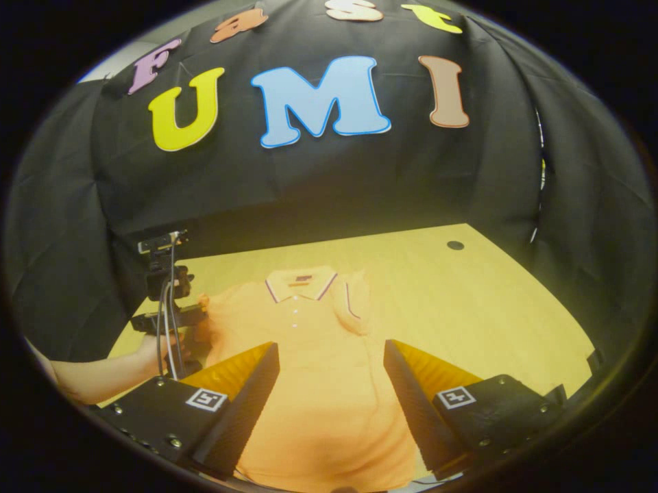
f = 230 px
depth at the sleeve at column 355, row 301	17 in
range offset the spot at pixel column 343, row 231 behind the spot at pixel column 391, row 168	5 in
nearest to cam (the spot at pixel column 296, row 363|the spot at pixel column 431, row 361)	The spot at pixel column 431, row 361
the orange polo shirt at column 310, row 363 observed depth	12 in
measured depth of the spot at pixel column 195, row 246	27 in
the spot at pixel column 464, row 188 z-depth	24 in
